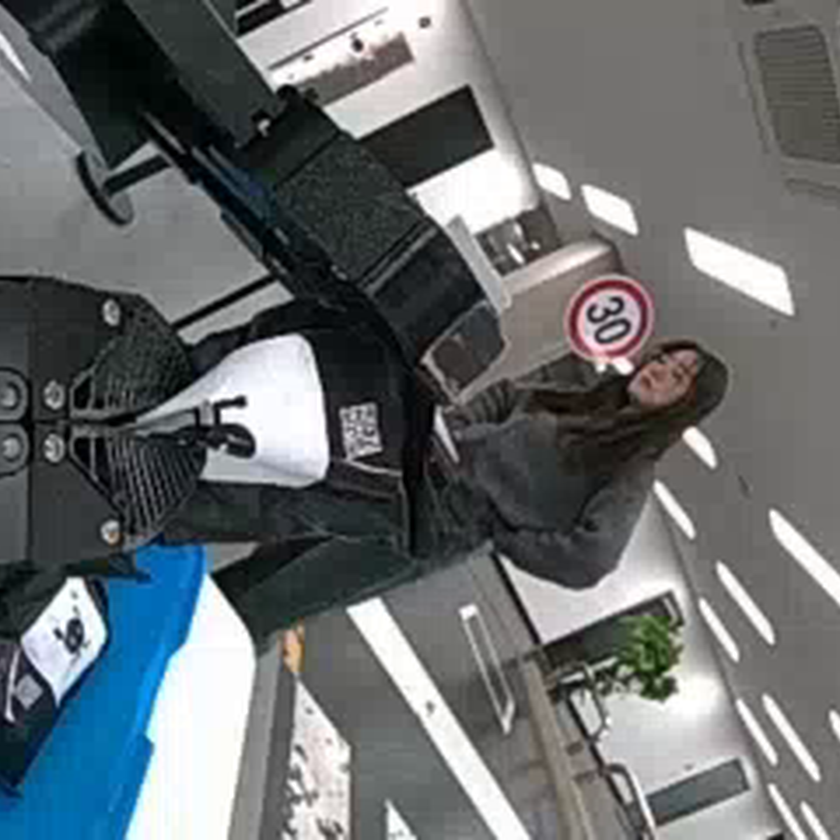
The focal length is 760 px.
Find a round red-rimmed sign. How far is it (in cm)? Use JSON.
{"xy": [614, 313], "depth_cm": 388.7}
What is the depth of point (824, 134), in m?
3.001
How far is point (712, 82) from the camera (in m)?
3.675
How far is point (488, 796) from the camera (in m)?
4.695
